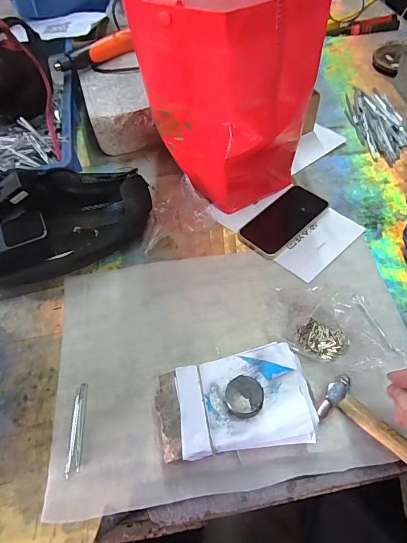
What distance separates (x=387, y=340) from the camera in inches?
16.78

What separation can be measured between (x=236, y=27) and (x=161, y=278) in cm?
30.6

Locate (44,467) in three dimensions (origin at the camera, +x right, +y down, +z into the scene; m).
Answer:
(-0.170, 0.212, 0.384)

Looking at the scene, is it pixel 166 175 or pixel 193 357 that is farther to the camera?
pixel 166 175

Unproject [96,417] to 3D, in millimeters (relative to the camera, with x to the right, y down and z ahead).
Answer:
(-123, 169, 409)

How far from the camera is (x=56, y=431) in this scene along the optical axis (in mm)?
403

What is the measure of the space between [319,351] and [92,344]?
0.29 metres

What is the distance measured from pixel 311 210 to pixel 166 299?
0.27 m

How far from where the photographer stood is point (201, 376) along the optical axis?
0.39 m

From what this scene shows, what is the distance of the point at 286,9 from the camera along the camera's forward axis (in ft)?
1.15

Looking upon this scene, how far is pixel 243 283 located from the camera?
49.0 centimetres

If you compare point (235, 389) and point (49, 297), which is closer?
point (235, 389)

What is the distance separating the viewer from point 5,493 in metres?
0.38

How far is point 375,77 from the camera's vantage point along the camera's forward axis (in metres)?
0.74

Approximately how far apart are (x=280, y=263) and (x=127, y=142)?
357 mm

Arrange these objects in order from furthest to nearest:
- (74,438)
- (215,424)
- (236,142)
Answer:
1. (236,142)
2. (74,438)
3. (215,424)

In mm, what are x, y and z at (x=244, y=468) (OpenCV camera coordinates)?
(43, 205, 362)

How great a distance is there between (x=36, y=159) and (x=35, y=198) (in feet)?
0.32

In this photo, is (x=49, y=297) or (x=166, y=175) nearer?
(x=49, y=297)

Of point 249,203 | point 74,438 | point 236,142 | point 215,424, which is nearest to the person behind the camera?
point 215,424

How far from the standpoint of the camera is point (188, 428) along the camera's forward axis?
35.6 centimetres

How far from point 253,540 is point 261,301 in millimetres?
589

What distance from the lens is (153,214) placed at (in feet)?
1.85
